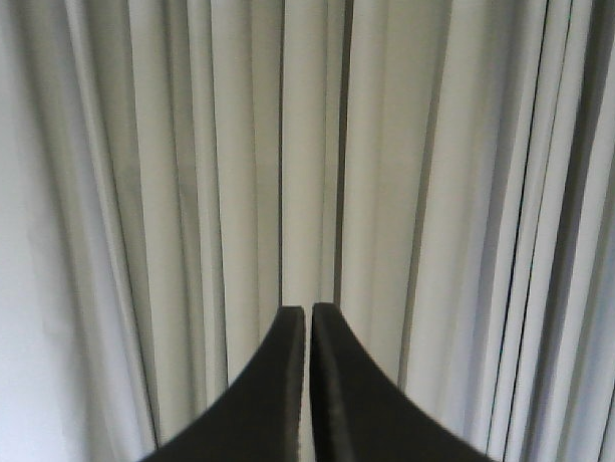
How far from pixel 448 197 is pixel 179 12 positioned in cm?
53.5

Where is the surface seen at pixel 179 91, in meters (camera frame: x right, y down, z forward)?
(-0.211, -0.229, 0.816)

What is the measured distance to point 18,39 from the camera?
28.55 inches

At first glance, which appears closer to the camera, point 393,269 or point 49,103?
point 49,103

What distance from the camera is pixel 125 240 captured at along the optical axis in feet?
2.892

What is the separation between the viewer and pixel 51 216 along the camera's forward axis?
2.624 feet

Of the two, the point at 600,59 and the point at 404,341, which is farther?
the point at 404,341

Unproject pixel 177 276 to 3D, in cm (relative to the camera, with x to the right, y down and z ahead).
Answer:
(-23.7, 8.3, 90.8)

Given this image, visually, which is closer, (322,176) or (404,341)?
(322,176)

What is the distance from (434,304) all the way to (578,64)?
0.459 meters

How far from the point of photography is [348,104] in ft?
2.645

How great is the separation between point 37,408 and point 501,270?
32.60 inches

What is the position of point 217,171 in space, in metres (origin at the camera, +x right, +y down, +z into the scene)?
(-0.151, -0.100, 0.833)

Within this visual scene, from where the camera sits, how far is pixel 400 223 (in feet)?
3.021

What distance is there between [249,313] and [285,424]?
2.824 feet

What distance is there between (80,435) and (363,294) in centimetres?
55.0

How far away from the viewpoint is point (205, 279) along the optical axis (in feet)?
2.941

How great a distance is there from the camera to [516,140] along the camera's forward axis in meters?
0.816

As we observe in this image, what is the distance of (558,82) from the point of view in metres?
0.779

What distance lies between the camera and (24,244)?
784 millimetres
